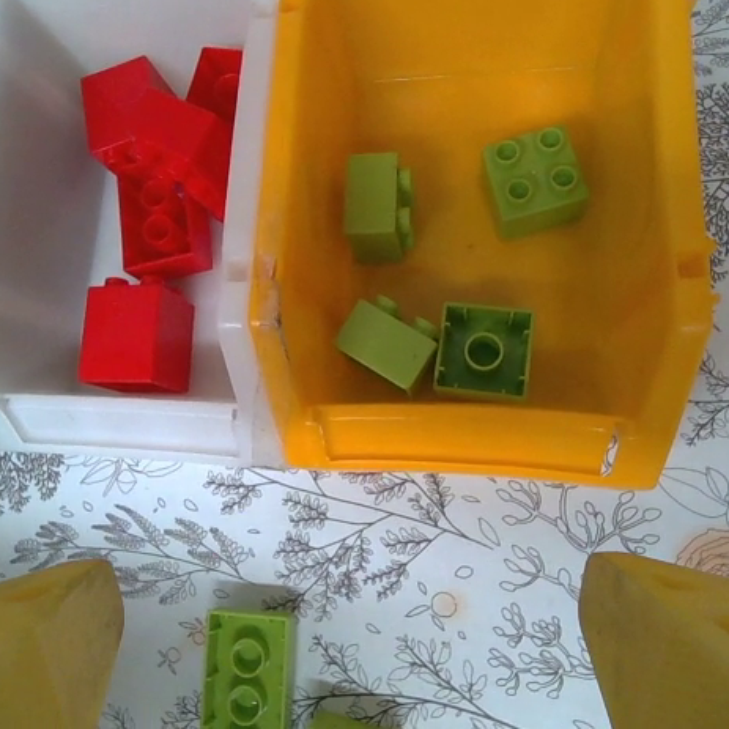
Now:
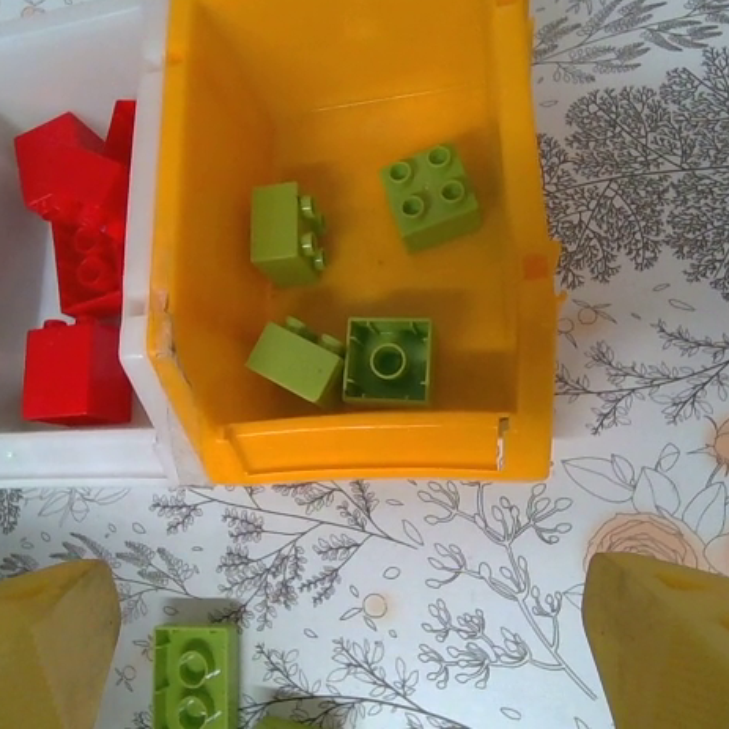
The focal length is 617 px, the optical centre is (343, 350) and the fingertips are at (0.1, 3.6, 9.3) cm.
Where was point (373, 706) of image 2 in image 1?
[437, 708]
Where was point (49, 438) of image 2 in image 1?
[112, 404]
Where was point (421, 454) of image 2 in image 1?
[520, 453]
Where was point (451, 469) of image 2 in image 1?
[550, 471]
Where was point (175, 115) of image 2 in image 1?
[289, 66]
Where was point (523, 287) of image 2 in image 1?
[677, 286]
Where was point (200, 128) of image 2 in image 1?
[310, 83]
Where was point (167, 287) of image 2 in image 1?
[275, 253]
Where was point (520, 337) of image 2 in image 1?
[660, 339]
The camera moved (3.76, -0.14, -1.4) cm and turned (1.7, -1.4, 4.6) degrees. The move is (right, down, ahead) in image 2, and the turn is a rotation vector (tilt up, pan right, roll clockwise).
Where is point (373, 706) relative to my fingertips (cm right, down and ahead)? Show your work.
Same point in image 1: (437, 708)
Lens distortion: small
Without the rotation = (437, 708) rotated by (-1.7, 1.4, -4.6) degrees = (484, 725)
Disparity in x = 484 - 373 = 111 px
Pixels from centre = 484 - 343 = 141 px
Depth = (focal length * move right - pixels from centre * move ahead) / disparity = (617 * 3.76 - 141 * (-1.4)) / 111 = (2319.92 - (-197.4)) / 111 = 2517.32 / 111 = 22.7 cm
Right of the camera = (x - centre x) * depth / focal length = (373 - 343) * 22.7 / 617 = 1.1 cm
Down from the camera = (y - centre y) * depth / focal length = (706 - 350) * 22.7 / 617 = 13.1 cm
From the fingertips = (right, down, depth) - fingertips = (1.1, 13.1, 22.7) - (0.1, 3.6, 9.3) = (1.0, 9.5, 13.4) cm
If I closed now, would that point be between the fingertips? no
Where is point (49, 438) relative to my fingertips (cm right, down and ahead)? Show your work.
Same point in image 1: (112, 404)
Lens distortion: small
Without the rotation = (112, 404) rotated by (-1.7, 1.4, -4.6) degrees = (134, 440)
Disparity in x = 134 - 49 = 85 px
Pixels from centre = 134 - 343 = -209 px
Depth = (focal length * move right - pixels from centre * move ahead) / disparity = (617 * 3.76 - (-209) * (-1.4)) / 85 = (2319.92 - 292.6) / 85 = 2027.32 / 85 = 23.9 cm
Right of the camera = (x - centre x) * depth / focal length = (49 - 343) * 23.9 / 617 = -11.4 cm
Down from the camera = (y - centre y) * depth / focal length = (438 - 350) * 23.9 / 617 = 3.4 cm
From the fingertips = (right, down, depth) - fingertips = (-11.4, 3.4, 23.9) - (0.1, 3.6, 9.3) = (-11.5, -0.2, 14.6) cm
If I closed now, would that point be between the fingertips? no
